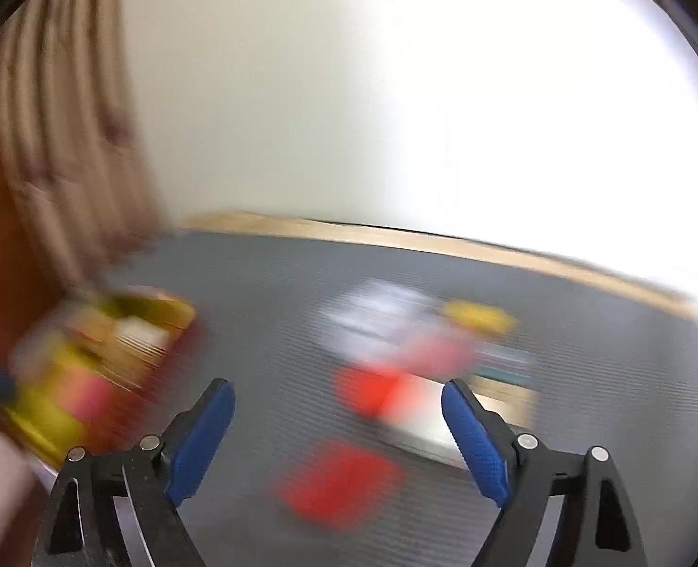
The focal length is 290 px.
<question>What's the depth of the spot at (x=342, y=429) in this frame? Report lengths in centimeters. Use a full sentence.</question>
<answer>Looking through the camera, the spot at (x=342, y=429) is about 20.3 centimeters away.</answer>
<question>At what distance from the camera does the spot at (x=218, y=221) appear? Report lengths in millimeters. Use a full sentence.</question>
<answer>Measured from the camera, the spot at (x=218, y=221) is 629 millimeters away.</answer>
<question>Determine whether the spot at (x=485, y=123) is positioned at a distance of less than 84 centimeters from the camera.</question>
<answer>Yes.</answer>
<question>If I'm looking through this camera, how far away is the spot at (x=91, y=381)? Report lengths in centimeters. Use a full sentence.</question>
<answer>The estimated depth of the spot at (x=91, y=381) from the camera is 21.0 centimeters.</answer>
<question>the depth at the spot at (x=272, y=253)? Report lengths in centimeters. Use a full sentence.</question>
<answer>Along the camera's viewing axis, the spot at (x=272, y=253) is 45.9 centimeters out.</answer>
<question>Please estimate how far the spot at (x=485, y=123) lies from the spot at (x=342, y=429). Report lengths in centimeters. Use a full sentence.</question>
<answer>The real-world distance between the spot at (x=485, y=123) and the spot at (x=342, y=429) is approximately 44.5 centimeters.</answer>
